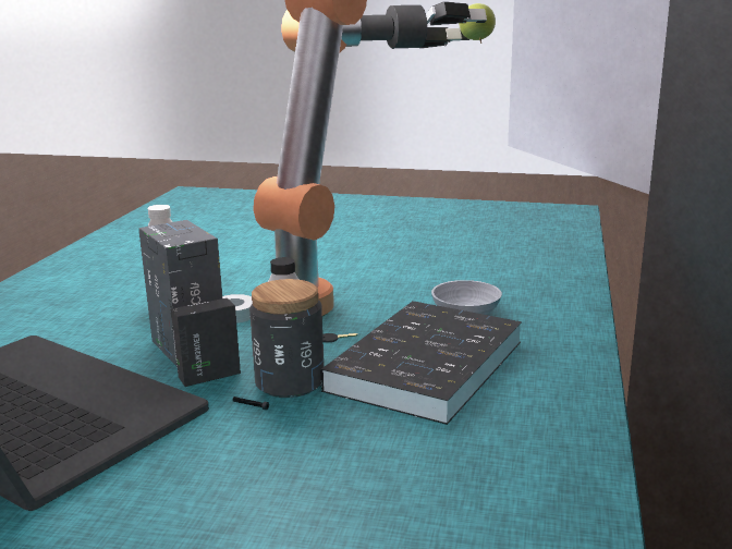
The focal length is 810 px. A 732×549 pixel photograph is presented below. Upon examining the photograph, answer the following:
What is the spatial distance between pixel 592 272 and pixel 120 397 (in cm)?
76.2

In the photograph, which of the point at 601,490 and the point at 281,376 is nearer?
the point at 601,490

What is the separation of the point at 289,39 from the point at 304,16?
263 millimetres

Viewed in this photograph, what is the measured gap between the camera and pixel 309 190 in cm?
108.4

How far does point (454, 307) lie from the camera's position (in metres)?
1.104

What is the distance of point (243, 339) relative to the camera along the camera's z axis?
1.086 meters

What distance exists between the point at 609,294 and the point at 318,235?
0.452 meters

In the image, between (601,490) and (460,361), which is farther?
(460,361)

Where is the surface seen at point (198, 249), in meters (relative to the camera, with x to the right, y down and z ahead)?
(-0.200, -0.029, 0.974)

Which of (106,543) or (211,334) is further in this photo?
(211,334)

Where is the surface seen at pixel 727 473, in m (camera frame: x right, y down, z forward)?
(0.377, 0.207, 0.829)

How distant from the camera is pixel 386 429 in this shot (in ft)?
2.825

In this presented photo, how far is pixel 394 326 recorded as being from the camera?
3.420 ft

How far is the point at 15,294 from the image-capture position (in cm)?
125.7

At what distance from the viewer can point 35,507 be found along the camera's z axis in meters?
0.743

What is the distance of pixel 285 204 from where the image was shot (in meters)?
1.087

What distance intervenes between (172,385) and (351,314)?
0.960 ft
